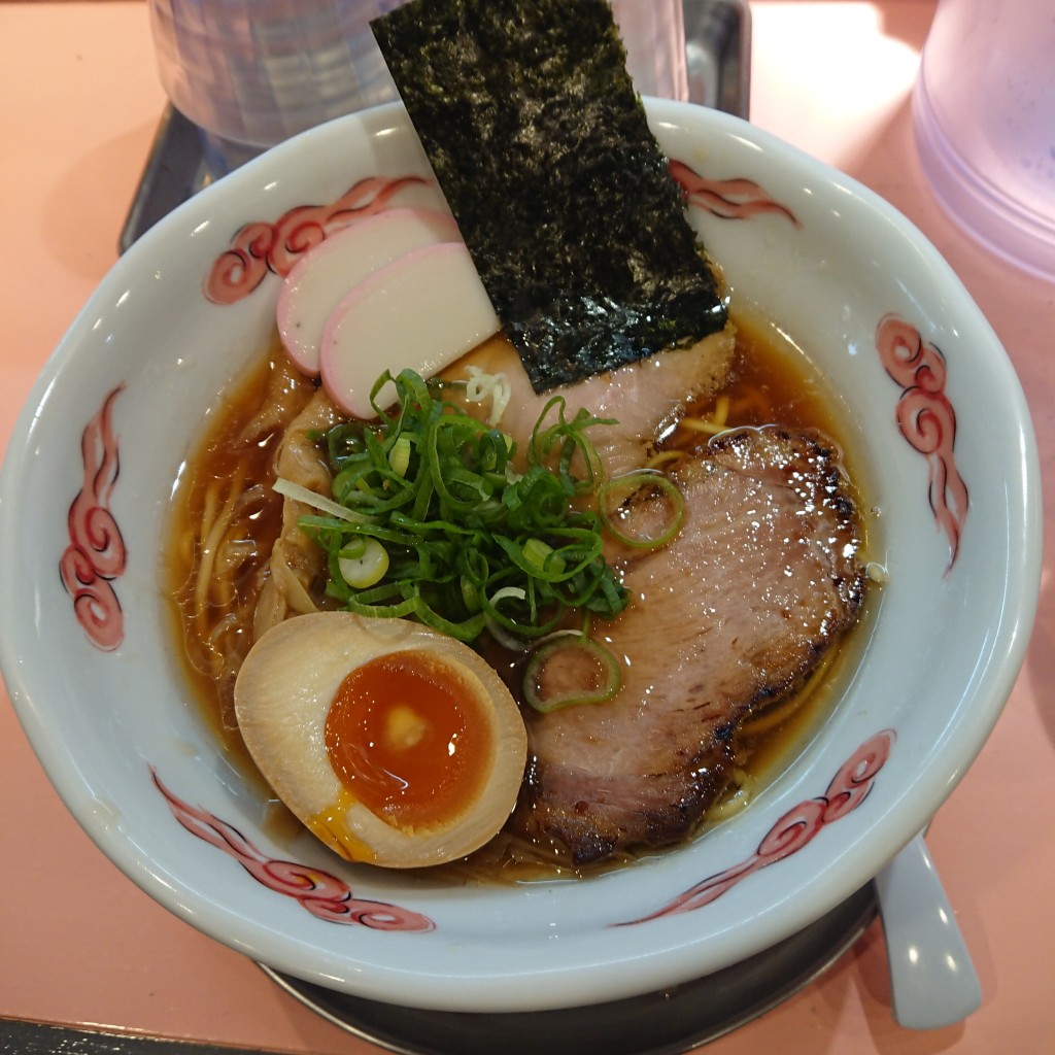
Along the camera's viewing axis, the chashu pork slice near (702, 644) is 240 millimetres out.
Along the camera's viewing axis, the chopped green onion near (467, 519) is 236 millimetres out.
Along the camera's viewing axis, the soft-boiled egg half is 223 millimetres out.
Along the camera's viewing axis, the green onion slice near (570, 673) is 241 millimetres out.
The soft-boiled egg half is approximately 42 millimetres in width.
